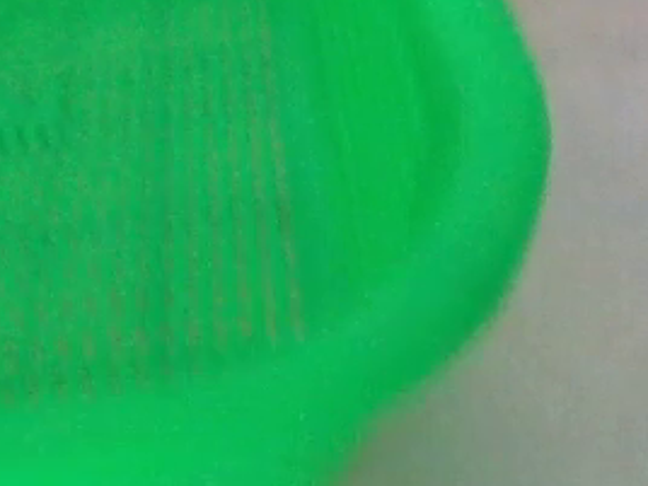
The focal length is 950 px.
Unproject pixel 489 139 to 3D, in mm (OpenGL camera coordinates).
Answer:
(27, 17, -152)

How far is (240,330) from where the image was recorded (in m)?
0.248

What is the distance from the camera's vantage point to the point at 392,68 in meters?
0.209

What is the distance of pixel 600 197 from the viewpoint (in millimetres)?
273

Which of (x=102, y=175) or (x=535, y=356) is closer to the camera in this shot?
(x=535, y=356)

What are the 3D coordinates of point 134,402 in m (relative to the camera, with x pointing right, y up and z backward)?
(-0.025, -0.021, -0.127)

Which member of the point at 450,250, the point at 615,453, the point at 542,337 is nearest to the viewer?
the point at 450,250

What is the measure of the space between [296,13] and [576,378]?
0.164 m

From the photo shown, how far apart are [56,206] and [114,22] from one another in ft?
0.296

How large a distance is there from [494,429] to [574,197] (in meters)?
0.080

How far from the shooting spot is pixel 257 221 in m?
0.272

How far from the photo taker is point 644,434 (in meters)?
0.223

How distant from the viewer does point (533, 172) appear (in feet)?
0.486

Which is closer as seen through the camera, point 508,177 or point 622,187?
point 508,177

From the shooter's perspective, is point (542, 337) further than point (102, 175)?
No

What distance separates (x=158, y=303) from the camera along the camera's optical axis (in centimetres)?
25.6

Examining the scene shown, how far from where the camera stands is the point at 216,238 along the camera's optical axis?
0.269 metres

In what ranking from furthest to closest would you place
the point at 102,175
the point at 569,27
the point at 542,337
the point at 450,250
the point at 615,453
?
the point at 569,27 > the point at 102,175 > the point at 542,337 > the point at 615,453 > the point at 450,250

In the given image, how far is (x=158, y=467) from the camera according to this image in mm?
126

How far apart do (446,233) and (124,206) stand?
0.158m

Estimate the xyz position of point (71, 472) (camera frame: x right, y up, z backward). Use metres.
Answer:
(-0.032, -0.029, -0.125)

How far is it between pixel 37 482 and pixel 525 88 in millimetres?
97

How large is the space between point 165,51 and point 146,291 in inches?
4.13
